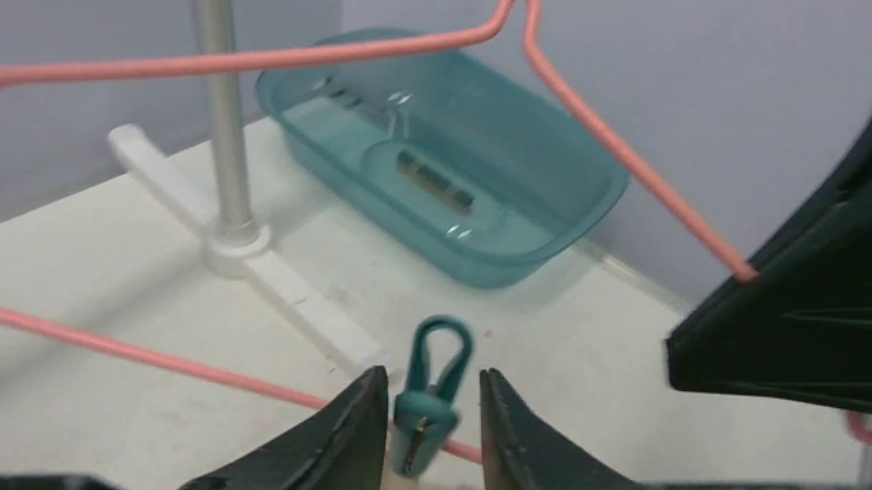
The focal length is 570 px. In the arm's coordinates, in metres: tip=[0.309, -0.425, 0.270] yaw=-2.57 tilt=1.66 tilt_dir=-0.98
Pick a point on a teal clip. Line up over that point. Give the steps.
Teal clip: pixel (418, 426)
Going straight down, the gripper lands at: (416, 440)
Error right in the picture: about 0.000 m
Error up in the picture: about 0.004 m
Picture right, in the arm's axes = (cos(yaw), sin(yaw)) = (cos(-2.57), sin(-2.57)) = (-0.841, -0.541)
Picture up, in the arm's axes = (-sin(yaw), cos(yaw)) = (0.541, -0.841)
Move = error right * picture right + error up * picture up = 0.000 * (-0.841, -0.541) + 0.004 * (0.541, -0.841) = (0.002, -0.003) m
New position = tip + move = (0.309, -0.425) + (0.002, -0.003) = (0.311, -0.428) m
Length of the move = sqrt(0.002^2 + (-0.003)^2) = 0.004 m
Lined up before moving (within 0.02 m)? 0.004 < 0.02, so yes
